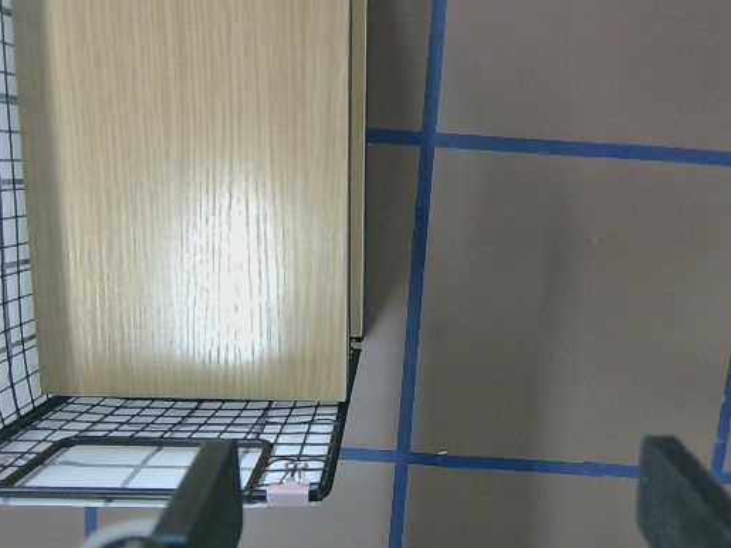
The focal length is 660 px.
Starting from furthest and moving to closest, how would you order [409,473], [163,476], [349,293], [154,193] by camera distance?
1. [409,473]
2. [349,293]
3. [154,193]
4. [163,476]

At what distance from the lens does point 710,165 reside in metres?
0.459

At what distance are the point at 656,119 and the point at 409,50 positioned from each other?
0.591 feet

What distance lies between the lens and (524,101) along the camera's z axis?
18.19 inches

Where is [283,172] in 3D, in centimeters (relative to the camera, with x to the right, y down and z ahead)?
(-5.3, -6.5, 42.7)

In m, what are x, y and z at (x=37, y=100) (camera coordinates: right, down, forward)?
(-0.196, -0.104, 0.402)

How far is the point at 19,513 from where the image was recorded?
0.499 metres

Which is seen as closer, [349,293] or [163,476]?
[163,476]

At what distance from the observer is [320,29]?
16.23 inches

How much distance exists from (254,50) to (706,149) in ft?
1.036

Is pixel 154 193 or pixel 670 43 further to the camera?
pixel 670 43

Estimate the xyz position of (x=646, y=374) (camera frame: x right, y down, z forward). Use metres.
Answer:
(0.206, 0.073, 0.473)

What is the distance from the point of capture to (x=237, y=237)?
414 mm

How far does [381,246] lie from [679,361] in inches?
9.18

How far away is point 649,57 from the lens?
0.456m

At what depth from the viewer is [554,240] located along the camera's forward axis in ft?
1.535

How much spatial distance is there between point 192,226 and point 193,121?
0.209ft

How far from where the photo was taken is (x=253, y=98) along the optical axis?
41.6 centimetres

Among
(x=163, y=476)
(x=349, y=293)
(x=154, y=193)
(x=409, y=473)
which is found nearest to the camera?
(x=163, y=476)

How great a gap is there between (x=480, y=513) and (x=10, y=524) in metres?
0.357

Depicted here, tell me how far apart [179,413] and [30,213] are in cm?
15.5

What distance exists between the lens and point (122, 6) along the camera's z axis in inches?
15.32

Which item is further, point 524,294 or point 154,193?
point 524,294
